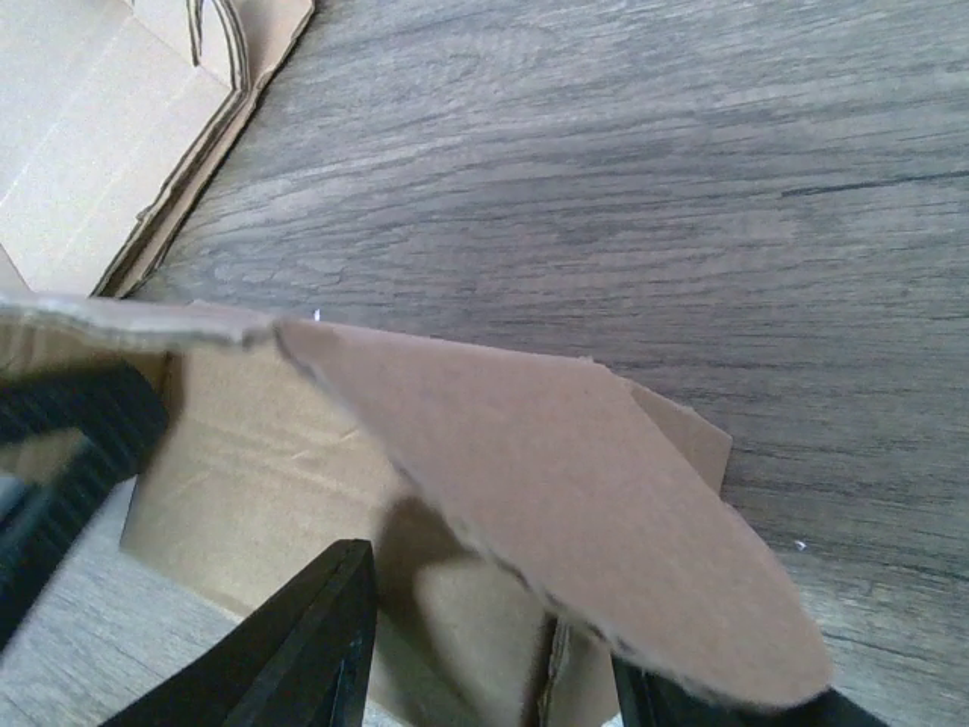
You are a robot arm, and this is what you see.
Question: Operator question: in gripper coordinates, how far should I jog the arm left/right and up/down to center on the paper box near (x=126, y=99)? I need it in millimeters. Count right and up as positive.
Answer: -226, 66

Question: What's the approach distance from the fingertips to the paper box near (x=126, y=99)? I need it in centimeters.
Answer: 32.3

